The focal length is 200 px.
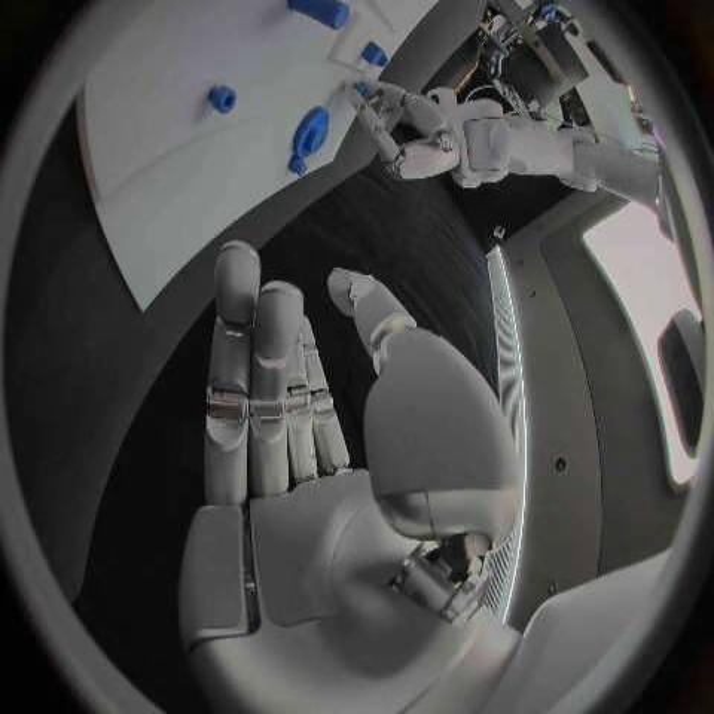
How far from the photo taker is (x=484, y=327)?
1.65 meters

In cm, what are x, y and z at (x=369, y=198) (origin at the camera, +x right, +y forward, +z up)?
(10.6, 118.3, 83.4)

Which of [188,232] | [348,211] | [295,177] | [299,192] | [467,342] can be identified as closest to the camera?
[188,232]

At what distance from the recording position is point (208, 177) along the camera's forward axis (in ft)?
0.39

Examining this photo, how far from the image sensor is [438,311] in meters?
1.26

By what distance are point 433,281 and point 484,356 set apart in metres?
0.73

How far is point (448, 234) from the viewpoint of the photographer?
1.68 meters

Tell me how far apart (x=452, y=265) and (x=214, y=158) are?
5.936ft

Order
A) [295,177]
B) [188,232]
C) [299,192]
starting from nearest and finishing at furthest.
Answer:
1. [188,232]
2. [295,177]
3. [299,192]

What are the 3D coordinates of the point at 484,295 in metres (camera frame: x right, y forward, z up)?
(1.377, 1.828, 0.506)

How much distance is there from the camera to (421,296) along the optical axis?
1197mm

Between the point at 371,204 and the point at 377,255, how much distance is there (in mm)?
346

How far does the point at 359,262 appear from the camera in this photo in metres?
1.00

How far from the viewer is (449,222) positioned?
1779 millimetres

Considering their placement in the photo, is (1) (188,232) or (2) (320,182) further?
(2) (320,182)

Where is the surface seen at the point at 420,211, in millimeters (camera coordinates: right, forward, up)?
(561, 1483, 969)

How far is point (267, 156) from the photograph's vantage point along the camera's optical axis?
16.7 centimetres

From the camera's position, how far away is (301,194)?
13.77 inches

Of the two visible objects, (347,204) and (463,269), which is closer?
(347,204)

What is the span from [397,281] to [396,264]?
0.348ft

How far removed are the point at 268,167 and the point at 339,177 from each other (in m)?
0.38

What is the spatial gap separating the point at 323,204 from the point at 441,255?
1.01 m

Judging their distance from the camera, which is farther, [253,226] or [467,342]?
[467,342]
